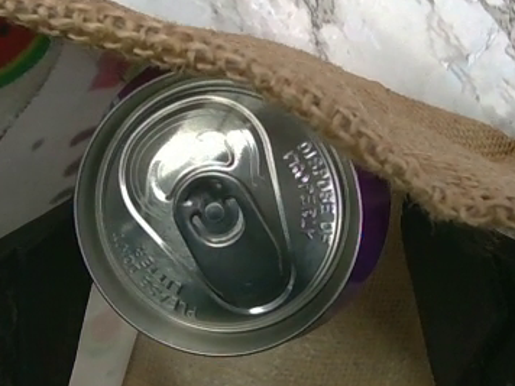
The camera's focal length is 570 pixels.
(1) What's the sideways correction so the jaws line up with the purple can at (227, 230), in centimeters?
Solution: left 0.3 cm
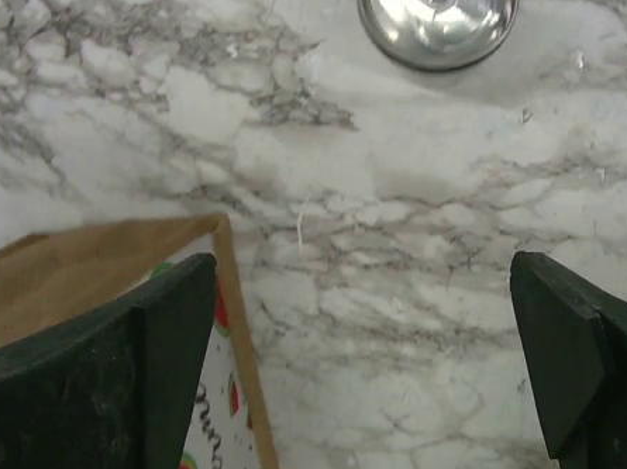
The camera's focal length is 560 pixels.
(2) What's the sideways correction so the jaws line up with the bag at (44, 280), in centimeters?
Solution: left 16.9 cm
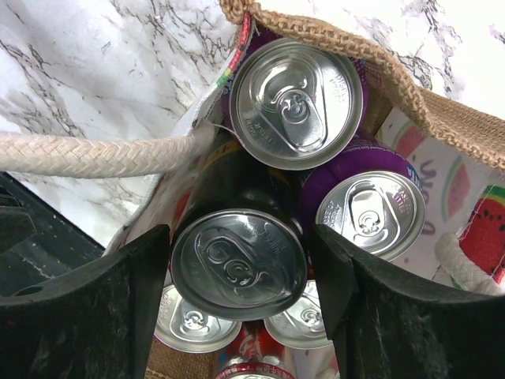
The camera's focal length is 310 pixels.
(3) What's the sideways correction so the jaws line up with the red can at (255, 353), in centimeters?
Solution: right 0.7 cm
